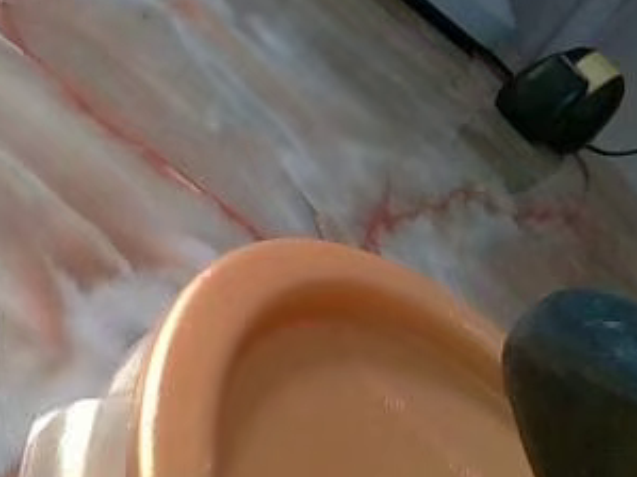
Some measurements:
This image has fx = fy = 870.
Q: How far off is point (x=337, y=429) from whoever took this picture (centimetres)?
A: 13.8cm
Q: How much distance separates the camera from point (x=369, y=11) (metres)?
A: 0.571m
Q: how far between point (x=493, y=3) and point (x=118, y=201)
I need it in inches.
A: 20.1in
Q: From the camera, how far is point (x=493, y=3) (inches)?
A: 26.7in
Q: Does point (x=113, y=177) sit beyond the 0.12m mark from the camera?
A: Yes
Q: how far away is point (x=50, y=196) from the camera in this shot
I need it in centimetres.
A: 21.1cm
